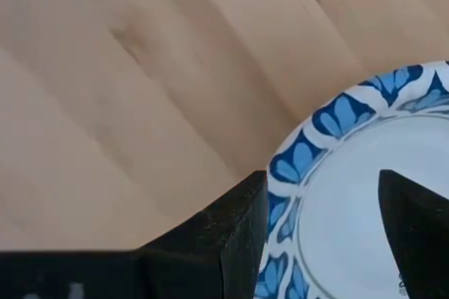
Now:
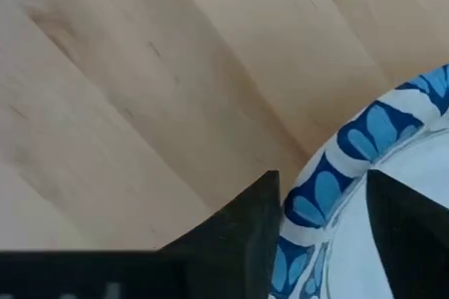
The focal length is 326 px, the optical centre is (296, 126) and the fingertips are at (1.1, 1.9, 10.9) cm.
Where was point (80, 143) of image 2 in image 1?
[141, 124]
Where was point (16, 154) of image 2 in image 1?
[98, 133]
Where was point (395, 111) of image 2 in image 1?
[356, 101]
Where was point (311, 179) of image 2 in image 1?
[290, 148]
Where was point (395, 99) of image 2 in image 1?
[357, 92]
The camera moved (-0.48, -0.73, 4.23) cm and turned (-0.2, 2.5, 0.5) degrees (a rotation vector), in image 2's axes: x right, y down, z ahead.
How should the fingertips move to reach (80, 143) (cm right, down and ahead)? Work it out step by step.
Same point in image 1: (141, 124)
Lens distortion: small
Corrected for the turn = (141, 124) rotated by (0.2, -2.5, -0.5) degrees = (123, 124)
Disparity in x = 123 − 80 = 43 px
Pixels from centre = 123 − 296 = -173 px
Depth = (focal length × move right − pixels from centre × move ahead) ÷ disparity = (326 × (-0.48) − (-173) × 4.23) ÷ 43 = (-156.48 − (-731.79)) ÷ 43 = 575.31 ÷ 43 = 13.4 cm
Right of the camera = (x − centre x) × depth ÷ focal length = (80 − 296) × 13.4 ÷ 326 = -8.9 cm
Down from the camera = (y − centre y) × depth ÷ focal length = (143 − 126) × 13.4 ÷ 326 = 0.7 cm
From the fingertips = (right, down, depth) − fingertips = (-8.9, 0.7, 13.4) − (1.1, 1.9, 10.9) = (-10.0, -1.2, 2.5) cm
If I closed now, would that point be between the fingertips? no
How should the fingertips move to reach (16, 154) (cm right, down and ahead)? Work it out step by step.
Same point in image 1: (98, 133)
Lens distortion: small
Corrected for the turn = (98, 133) rotated by (0.2, -2.5, -0.5) degrees = (78, 134)
Disparity in x = 78 − 16 = 62 px
Pixels from centre = 78 − 296 = -218 px
Depth = (focal length × move right − pixels from centre × move ahead) ÷ disparity = (326 × (-0.48) − (-218) × 4.23) ÷ 62 = (-156.48 − (-922.14)) ÷ 62 = 765.66 ÷ 62 = 12.3 cm
Right of the camera ≈ -10.7 cm
Down from the camera ≈ 1.1 cm
From the fingertips = (right, down, depth) − fingertips = (-10.7, 1.1, 12.3) − (1.1, 1.9, 10.9) = (-11.8, -0.8, 1.4) cm
If I closed now, would that point be between the fingertips? no
